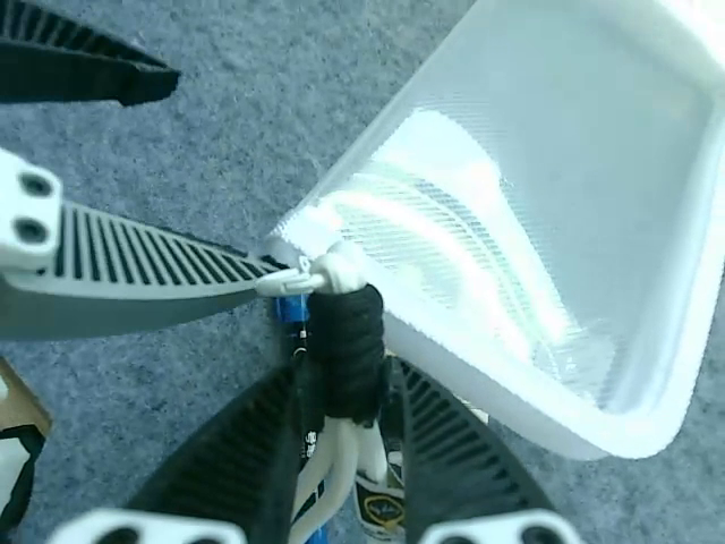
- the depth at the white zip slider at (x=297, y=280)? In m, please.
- Approximately 0.121 meters
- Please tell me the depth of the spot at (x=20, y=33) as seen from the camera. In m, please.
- Approximately 0.122 meters
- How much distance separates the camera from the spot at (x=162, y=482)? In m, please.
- Approximately 0.082 meters
